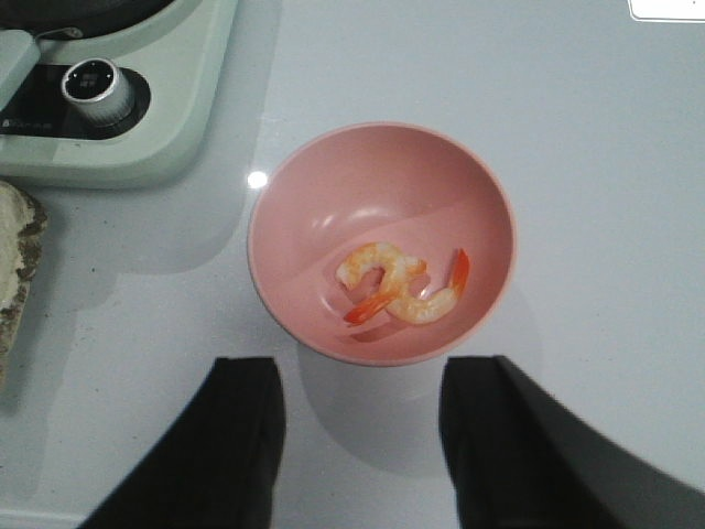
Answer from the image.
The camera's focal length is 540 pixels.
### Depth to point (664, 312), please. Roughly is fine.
about 31cm

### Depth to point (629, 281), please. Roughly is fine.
about 31cm

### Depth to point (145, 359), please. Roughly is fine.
about 31cm

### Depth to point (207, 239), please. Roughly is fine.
about 34cm

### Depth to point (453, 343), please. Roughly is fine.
about 24cm

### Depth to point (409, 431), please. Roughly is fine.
about 29cm

